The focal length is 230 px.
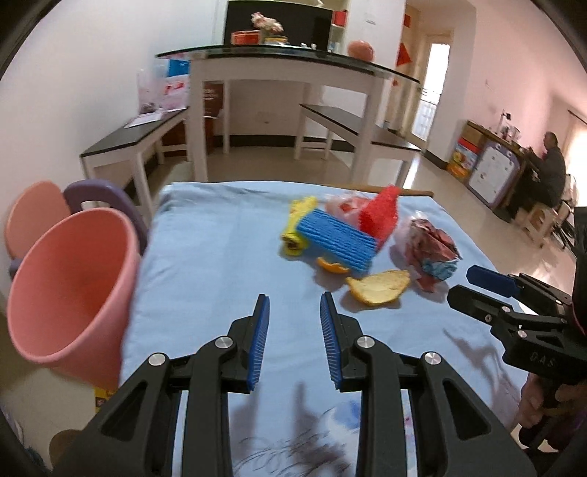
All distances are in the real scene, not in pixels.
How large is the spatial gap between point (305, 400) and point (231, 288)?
0.408ft

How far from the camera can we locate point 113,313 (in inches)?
5.42

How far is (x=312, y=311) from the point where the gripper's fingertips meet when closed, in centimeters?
8.2

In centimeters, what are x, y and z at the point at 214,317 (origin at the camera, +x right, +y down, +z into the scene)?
(-7.2, 6.7, 18.4)

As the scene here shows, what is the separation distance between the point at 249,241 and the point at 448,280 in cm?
26.6

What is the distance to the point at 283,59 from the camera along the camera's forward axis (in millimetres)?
516

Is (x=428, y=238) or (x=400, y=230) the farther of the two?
(x=400, y=230)

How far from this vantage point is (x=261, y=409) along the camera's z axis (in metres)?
0.133

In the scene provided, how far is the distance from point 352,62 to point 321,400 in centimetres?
72.7

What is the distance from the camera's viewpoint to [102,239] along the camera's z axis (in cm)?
23.3

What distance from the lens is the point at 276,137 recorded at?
1.786 meters

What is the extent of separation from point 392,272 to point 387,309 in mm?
41

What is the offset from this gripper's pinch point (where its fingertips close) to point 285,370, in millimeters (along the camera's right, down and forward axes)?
(-7, 68, 29)

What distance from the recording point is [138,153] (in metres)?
0.660

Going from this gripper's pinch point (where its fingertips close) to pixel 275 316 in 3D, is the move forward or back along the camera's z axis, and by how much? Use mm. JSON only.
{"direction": "forward", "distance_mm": 65}

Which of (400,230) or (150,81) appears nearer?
(400,230)

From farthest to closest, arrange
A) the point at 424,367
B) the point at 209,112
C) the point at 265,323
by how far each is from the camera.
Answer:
1. the point at 209,112
2. the point at 265,323
3. the point at 424,367

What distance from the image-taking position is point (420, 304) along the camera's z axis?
0.221 m

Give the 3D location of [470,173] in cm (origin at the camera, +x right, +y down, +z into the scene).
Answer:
(200.9, -78.3, 191.9)

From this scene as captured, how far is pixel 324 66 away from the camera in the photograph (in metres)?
0.549

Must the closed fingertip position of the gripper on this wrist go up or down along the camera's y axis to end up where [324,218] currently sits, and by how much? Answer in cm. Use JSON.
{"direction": "up", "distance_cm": 6.2}

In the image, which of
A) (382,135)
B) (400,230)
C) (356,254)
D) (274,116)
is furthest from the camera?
(274,116)

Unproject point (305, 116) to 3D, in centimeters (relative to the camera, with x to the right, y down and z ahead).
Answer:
(7.4, -90.7, 146.0)

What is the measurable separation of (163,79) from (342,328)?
183.4cm

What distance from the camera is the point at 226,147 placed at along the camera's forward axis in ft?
5.334

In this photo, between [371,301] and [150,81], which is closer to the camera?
[371,301]

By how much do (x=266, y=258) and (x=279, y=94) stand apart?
5.805 feet
